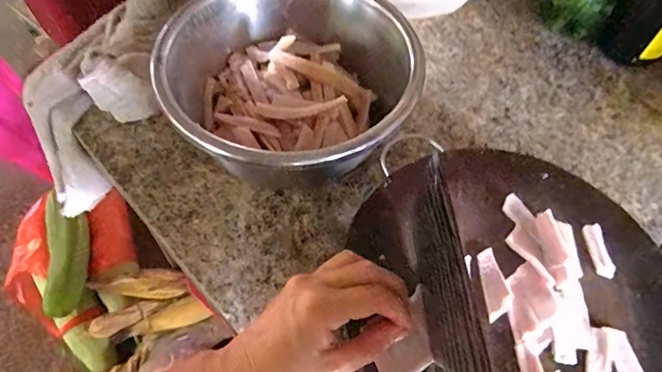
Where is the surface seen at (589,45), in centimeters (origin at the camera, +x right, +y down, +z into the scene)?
(30.9, -16.9, 56.6)

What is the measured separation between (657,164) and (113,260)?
0.997 metres

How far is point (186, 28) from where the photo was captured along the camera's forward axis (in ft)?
1.395

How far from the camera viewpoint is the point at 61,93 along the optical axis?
1.561 feet

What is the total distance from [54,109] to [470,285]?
1.395 ft

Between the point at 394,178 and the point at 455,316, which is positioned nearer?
the point at 455,316

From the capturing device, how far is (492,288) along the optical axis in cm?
36.1

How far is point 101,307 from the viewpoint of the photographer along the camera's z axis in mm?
962

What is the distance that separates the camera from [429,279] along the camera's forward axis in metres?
0.367

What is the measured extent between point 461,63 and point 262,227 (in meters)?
0.304

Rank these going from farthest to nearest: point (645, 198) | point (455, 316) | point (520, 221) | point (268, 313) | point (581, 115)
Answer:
1. point (581, 115)
2. point (645, 198)
3. point (520, 221)
4. point (455, 316)
5. point (268, 313)

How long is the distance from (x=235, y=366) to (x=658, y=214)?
403 mm

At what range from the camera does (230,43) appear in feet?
1.597

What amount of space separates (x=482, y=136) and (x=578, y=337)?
0.710 ft

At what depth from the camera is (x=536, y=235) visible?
14.99 inches

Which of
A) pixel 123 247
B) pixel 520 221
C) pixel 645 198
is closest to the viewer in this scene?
pixel 520 221

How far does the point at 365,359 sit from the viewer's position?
31.7 cm

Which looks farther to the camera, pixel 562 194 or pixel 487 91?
pixel 487 91

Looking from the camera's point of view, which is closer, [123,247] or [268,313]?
[268,313]

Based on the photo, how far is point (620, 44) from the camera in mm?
531

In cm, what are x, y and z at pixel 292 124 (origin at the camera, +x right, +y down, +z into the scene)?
(-3.7, -5.9, 44.1)

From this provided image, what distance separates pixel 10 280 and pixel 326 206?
35.87 inches

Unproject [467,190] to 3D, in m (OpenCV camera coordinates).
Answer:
(0.117, 0.004, 0.411)
